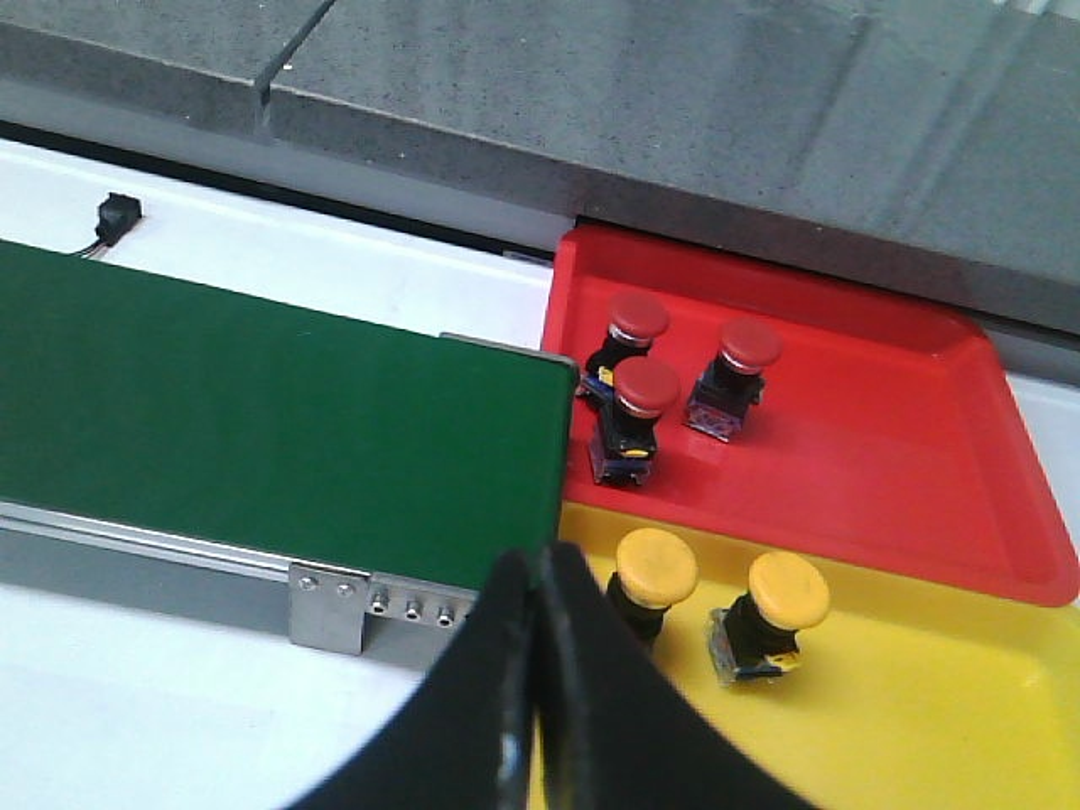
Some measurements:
Could you tell me the width of the cap at (788, 589) (centimeters)?
3.7cm.
What's the 3D distance the yellow tray at (932, 696) to the cap at (788, 589) (centimeters)?
12.8cm.
Does the yellow tray at (932, 696) or the cap at (788, 589) sit farther from the camera?
The yellow tray.
Along the viewing direction, how far away is the red tray at (883, 456) (centimeters)?
55.3cm.
